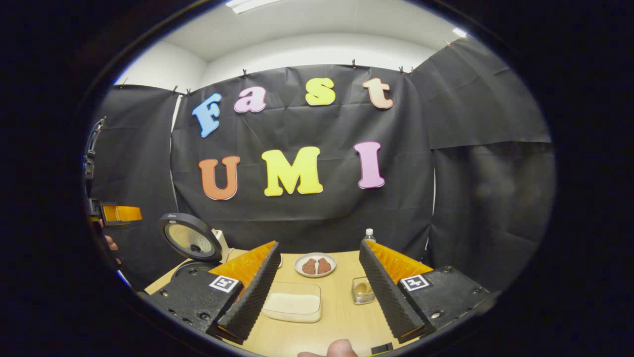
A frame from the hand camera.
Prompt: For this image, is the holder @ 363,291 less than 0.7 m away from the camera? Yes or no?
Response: Yes

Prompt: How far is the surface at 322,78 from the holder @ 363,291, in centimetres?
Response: 138.3 cm

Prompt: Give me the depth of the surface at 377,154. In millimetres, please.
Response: 938 mm

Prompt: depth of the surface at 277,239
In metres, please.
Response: 0.940 m

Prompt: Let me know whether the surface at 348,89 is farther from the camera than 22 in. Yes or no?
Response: Yes

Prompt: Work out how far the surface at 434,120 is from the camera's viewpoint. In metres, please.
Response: 0.813 m

